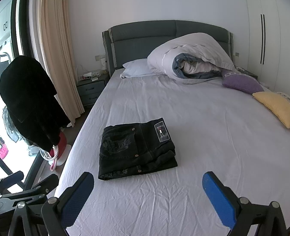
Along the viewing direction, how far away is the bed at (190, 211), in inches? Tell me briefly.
The distance between the lens and the bed at (190, 211) is 9.6 inches.
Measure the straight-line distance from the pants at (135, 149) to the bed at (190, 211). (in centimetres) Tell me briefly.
The distance of the pants at (135, 149) from the bed at (190, 211) is about 24.5 centimetres.
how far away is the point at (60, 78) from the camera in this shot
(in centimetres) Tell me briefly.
The camera sees the point at (60, 78) at a depth of 140.7 centimetres.
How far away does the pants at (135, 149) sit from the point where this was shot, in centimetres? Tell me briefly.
The distance between the lens and the pants at (135, 149) is 40.9 centimetres.
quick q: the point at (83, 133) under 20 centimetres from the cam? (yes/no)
No.
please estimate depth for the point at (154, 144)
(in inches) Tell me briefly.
Relative to the camera, the point at (154, 144) sits at a depth of 16.8 inches.
